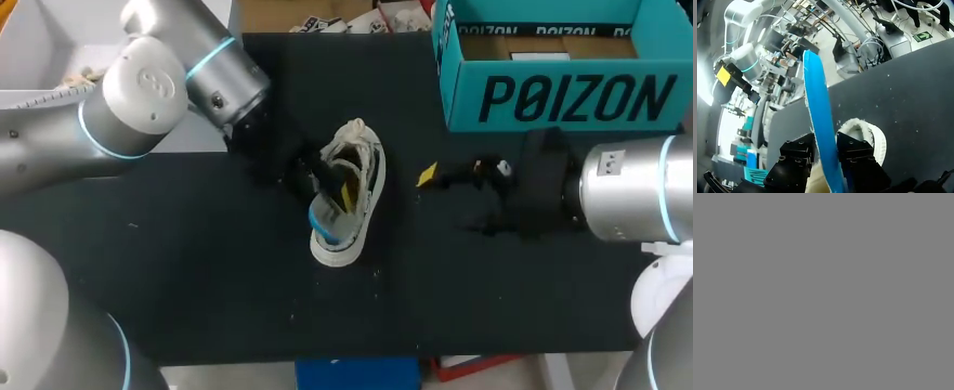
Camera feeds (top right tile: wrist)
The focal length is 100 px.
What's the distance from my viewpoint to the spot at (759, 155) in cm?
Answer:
92
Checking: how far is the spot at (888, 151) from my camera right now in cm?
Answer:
12
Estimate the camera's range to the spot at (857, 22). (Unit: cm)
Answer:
64
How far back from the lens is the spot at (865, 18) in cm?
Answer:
149
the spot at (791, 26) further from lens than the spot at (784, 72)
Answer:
Yes.
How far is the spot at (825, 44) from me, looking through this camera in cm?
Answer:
216
